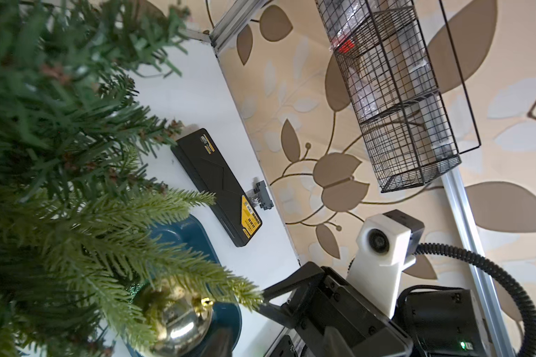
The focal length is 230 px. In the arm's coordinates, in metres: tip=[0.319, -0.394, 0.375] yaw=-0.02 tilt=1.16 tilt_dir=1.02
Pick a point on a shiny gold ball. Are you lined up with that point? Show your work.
Shiny gold ball: at (176, 325)
Where the gripper would land, going straight down: (169, 335)
Gap right in the picture ≈ 0.003 m
Gap up in the picture ≈ 0.005 m
Picture right, in the arm's axes = (cos(yaw), sin(yaw)) = (cos(-0.02), sin(-0.02)) = (1.000, -0.020)
Picture up, in the arm's axes = (-sin(yaw), cos(yaw)) = (0.020, 1.000)
Move = gap right × picture right + gap up × picture up = 0.003 × (1.000, -0.020) + 0.005 × (0.020, 1.000) = (0.003, 0.005) m
Target = tip + move = (0.319, -0.394) + (0.003, 0.005) = (0.322, -0.389) m
Distance to move = √(0.003² + 0.005²) = 0.006 m
Lined up (within 0.02 m)? 0.006 < 0.02, so yes
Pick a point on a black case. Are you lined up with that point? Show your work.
Black case: at (219, 184)
Where the gripper would land, going straight down: (169, 335)
Gap right in the picture ≈ 0.165 m
Gap up in the picture ≈ 0.264 m
Picture right, in the arm's axes = (cos(yaw), sin(yaw)) = (cos(-0.02), sin(-0.02)) = (1.000, -0.020)
Picture up, in the arm's axes = (-sin(yaw), cos(yaw)) = (0.020, 1.000)
Move = gap right × picture right + gap up × picture up = 0.165 × (1.000, -0.020) + 0.264 × (0.020, 1.000) = (0.170, 0.261) m
Target = tip + move = (0.319, -0.394) + (0.170, 0.261) = (0.489, -0.133) m
Distance to move = √(0.170² + 0.261²) = 0.311 m
Lined up (within 0.02 m)? 0.311 ≥ 0.02, so no
